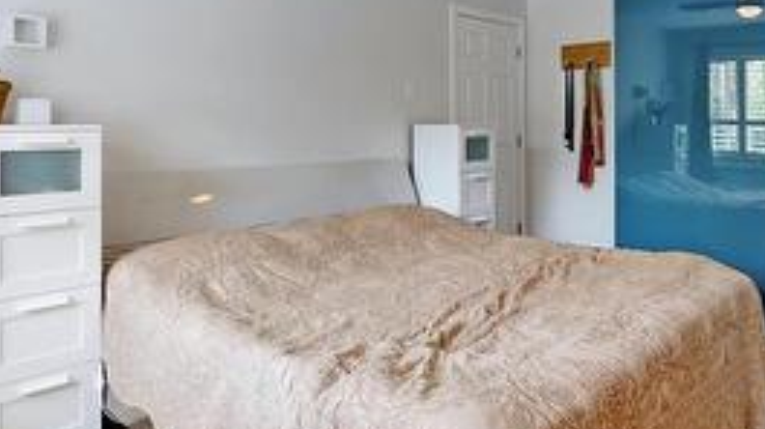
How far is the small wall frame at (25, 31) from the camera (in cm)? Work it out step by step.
Edges: (5, 31), (50, 31)
True size ≈ 18.5 cm
Size in the image = 50 - 5 = 45 px
Focal length ≈ 640 px
Depth = focal length × true size / size in the image = 640 × 18.5 / 45 = 263.1 cm
